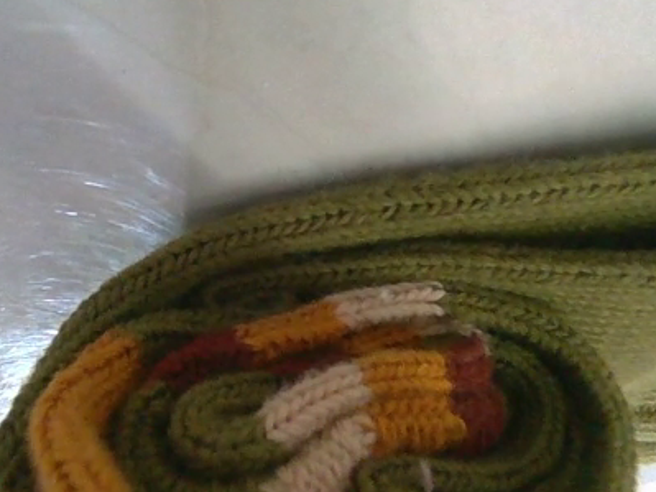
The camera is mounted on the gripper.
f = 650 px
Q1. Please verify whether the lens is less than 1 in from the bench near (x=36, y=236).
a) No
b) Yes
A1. a) No

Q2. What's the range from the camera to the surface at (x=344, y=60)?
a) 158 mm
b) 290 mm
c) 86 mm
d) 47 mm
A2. d) 47 mm

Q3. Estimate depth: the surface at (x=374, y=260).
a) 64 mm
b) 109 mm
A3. a) 64 mm

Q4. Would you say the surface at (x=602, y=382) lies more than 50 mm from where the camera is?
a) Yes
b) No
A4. a) Yes

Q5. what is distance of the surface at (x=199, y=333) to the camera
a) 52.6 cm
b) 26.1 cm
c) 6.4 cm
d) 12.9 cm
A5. c) 6.4 cm

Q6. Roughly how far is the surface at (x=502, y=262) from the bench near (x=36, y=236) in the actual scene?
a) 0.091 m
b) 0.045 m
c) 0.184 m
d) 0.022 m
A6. b) 0.045 m

